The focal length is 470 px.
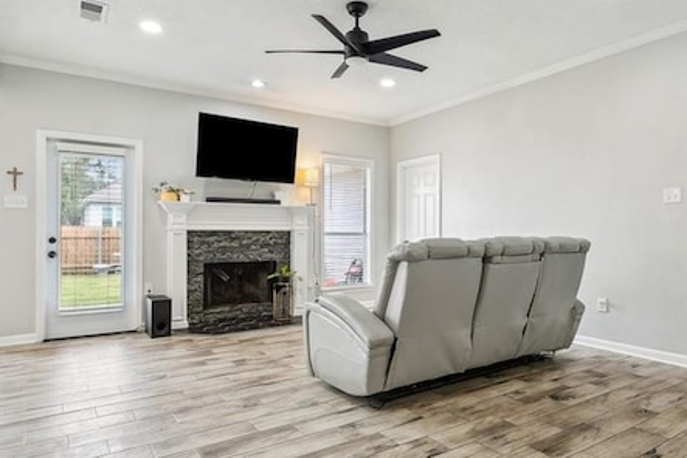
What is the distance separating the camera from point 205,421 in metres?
2.65

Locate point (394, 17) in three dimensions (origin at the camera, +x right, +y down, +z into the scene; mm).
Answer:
(410, -1665, 3752)

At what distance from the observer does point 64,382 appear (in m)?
3.40

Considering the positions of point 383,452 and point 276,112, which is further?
point 276,112

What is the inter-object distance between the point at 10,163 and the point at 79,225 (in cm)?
83

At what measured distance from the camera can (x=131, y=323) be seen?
5.18 m

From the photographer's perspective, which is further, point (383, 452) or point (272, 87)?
point (272, 87)

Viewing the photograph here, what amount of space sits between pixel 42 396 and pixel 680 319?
4767 mm

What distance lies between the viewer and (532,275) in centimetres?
333

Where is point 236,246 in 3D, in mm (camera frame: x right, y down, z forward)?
(-1300, 212, 5777)

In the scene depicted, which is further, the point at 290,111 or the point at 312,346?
the point at 290,111

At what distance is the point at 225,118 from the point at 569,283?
13.3 feet

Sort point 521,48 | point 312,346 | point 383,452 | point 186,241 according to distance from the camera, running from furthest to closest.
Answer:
point 186,241
point 521,48
point 312,346
point 383,452

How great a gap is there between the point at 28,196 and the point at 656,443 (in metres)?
5.43

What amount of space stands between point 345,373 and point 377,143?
4.71 m

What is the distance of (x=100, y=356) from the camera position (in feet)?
13.6

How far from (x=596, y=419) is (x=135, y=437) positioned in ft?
8.28

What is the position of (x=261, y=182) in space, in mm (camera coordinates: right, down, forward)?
(-1017, -575, 5905)

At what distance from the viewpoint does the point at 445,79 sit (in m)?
5.26

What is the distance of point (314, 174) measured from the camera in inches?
245

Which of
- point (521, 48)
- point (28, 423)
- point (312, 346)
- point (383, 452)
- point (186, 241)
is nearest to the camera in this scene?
point (383, 452)

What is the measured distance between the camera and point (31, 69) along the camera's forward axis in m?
4.77

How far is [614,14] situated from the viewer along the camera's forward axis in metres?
3.67
